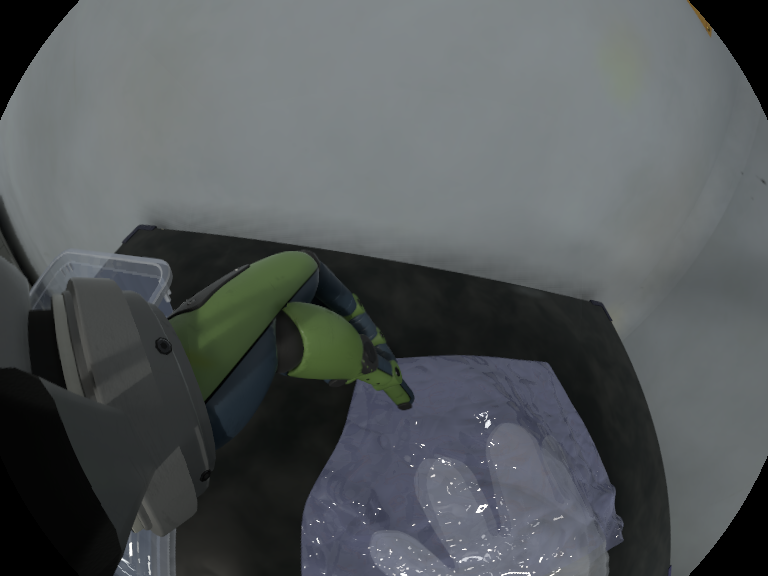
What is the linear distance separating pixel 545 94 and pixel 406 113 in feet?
0.483

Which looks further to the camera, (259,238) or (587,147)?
(259,238)

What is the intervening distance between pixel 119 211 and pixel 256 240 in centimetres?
30.6

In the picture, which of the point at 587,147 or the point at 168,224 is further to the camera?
the point at 168,224

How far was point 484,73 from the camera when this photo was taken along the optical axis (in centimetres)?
16.0

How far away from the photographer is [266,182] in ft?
0.806

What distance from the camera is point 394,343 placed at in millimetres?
216

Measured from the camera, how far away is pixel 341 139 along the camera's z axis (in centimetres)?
21.6

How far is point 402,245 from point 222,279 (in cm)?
25.0

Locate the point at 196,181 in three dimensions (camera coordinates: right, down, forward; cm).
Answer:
(-23.4, -13.3, 23.4)

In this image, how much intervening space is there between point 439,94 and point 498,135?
0.072m

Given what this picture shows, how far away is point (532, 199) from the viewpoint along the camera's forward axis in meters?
0.251

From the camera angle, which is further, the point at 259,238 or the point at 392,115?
the point at 259,238

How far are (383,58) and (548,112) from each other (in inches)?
6.75

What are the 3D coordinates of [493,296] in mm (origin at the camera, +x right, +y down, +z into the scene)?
(134, 10, 289)

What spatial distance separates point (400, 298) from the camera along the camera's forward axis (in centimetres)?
25.5

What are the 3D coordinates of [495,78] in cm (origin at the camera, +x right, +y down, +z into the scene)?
(10.4, -19.5, 16.2)

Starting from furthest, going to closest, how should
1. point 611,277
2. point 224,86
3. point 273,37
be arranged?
point 611,277
point 224,86
point 273,37

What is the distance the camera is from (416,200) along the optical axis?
26.4cm

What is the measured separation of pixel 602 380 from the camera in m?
0.224

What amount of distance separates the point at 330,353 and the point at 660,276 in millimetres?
644

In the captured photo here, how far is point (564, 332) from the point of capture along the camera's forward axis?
0.890 ft

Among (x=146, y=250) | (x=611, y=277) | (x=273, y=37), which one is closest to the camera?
(x=273, y=37)
